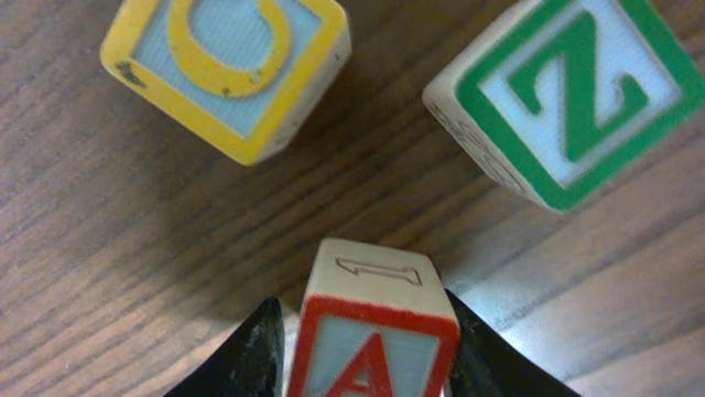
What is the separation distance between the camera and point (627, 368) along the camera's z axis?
101 mm

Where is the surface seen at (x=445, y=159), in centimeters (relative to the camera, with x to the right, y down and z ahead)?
(2.4, -0.9, 8.9)

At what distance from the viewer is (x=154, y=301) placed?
0.327 feet

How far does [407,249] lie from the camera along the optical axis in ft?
0.310

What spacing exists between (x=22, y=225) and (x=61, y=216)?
0.037ft

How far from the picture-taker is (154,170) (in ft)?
0.300

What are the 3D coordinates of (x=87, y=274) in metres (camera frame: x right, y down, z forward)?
(-0.073, 0.021, 0.098)

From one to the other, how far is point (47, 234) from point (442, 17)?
0.116 metres

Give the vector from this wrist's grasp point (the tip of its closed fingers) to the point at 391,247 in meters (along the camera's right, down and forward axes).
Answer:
(0.011, -0.022, 0.000)

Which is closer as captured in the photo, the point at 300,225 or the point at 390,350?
the point at 390,350

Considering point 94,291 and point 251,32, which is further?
point 94,291

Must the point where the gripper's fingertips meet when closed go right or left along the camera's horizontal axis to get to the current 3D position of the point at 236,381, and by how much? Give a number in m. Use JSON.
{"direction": "left", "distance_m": 0.020}

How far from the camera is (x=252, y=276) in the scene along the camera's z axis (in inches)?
3.83

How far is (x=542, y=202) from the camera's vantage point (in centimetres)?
6.1

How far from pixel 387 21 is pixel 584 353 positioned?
104 mm

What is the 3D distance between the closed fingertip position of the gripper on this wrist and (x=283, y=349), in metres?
0.020

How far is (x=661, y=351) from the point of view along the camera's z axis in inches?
3.90

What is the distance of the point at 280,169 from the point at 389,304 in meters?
0.044

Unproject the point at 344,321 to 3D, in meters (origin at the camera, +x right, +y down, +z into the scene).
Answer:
(-0.001, 0.024, 0.068)

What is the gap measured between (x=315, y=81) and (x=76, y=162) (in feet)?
0.237

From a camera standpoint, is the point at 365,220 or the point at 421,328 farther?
the point at 365,220

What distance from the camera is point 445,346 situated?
2.71 inches

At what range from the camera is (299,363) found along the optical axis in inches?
2.77

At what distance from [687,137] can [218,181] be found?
0.117m
